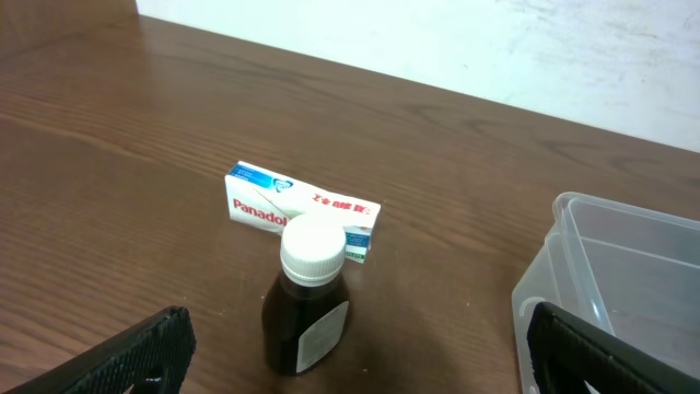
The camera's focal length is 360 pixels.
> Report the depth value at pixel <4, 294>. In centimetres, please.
Maybe 23.7 centimetres.
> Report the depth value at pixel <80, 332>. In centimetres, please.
Maybe 22.6 centimetres.
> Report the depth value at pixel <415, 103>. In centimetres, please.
Maybe 53.0 centimetres.
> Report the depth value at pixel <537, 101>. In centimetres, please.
Maybe 55.8 centimetres.
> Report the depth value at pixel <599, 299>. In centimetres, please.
Maybe 17.4 centimetres.
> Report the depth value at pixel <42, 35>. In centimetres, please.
Maybe 50.4 centimetres.
